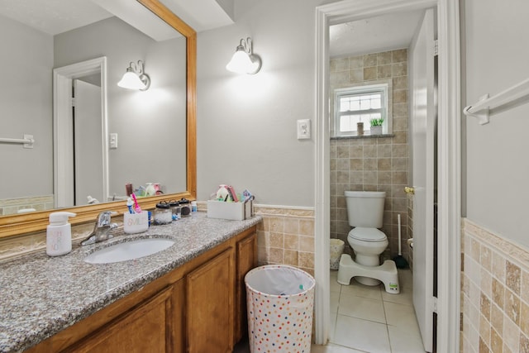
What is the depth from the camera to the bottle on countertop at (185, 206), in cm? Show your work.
Opposite edges: (184, 197), (185, 216)
Physical size across the view ≈ 12.7 cm
Size in pixels = √((185 - 184)² + (216 - 197)²) = 19 px
Focal length ≈ 240 px
Distance = focal length × physical size / size in pixels = 240 × 12.7 / 19 = 160.4 cm
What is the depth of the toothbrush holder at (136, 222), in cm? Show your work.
Opposite edges: (123, 222), (148, 222)
Physical size across the view ≈ 12.9 cm
Size in pixels = 148 - 123 = 25 px
Distance = focal length × physical size / size in pixels = 240 × 12.9 / 25 = 123.8 cm
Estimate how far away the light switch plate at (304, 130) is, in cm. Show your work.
Opposite edges: (303, 119), (303, 139)
Physical size across the view ≈ 12.8 cm
Size in pixels = 139 - 119 = 20 px
Distance = focal length × physical size / size in pixels = 240 × 12.8 / 20 = 153.6 cm
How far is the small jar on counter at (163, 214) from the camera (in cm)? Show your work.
Opposite edges: (162, 201), (162, 224)
Physical size across the view ≈ 13.6 cm
Size in pixels = 224 - 201 = 23 px
Distance = focal length × physical size / size in pixels = 240 × 13.6 / 23 = 141.9 cm
